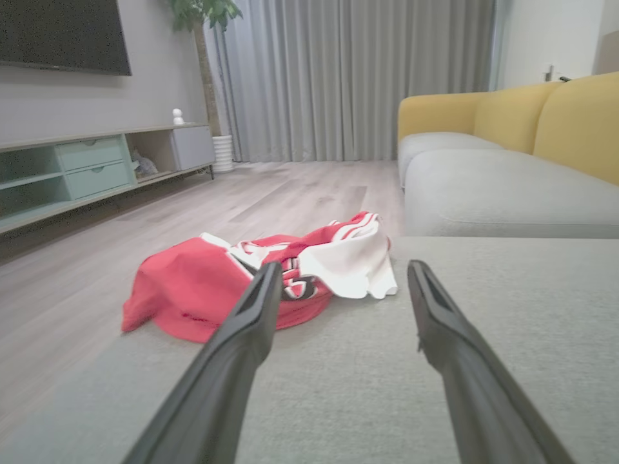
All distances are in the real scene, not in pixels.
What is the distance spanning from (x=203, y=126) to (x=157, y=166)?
0.559 m

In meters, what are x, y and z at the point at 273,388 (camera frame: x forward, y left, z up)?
(0.228, 0.027, -0.115)

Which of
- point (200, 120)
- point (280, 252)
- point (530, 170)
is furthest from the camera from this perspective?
point (200, 120)

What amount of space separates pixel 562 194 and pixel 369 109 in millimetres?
3215

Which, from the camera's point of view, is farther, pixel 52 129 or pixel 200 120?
pixel 200 120

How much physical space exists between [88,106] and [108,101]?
188 mm

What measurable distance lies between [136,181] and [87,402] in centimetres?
223.8

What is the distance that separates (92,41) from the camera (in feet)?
7.126

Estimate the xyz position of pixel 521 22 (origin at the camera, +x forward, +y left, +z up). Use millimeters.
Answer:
(2375, -1705, 1709)

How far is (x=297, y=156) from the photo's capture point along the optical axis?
397.4 centimetres

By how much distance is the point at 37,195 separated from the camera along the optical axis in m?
1.860

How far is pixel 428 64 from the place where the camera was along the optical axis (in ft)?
10.861

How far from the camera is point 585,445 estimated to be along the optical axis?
0.507ft

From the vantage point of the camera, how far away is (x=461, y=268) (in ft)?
1.147

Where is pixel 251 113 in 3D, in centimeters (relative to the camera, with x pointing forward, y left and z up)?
(394.4, 68.6, 143.0)

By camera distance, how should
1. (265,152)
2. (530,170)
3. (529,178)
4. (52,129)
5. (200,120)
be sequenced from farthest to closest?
1. (265,152)
2. (200,120)
3. (52,129)
4. (530,170)
5. (529,178)

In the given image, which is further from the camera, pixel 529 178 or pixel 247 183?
pixel 247 183

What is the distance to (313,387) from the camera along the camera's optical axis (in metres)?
0.223

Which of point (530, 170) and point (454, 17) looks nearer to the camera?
point (530, 170)

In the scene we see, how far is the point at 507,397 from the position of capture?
54mm

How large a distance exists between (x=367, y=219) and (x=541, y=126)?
151.5cm

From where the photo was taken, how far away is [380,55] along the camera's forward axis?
3400 mm

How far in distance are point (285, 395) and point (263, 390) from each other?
17 mm
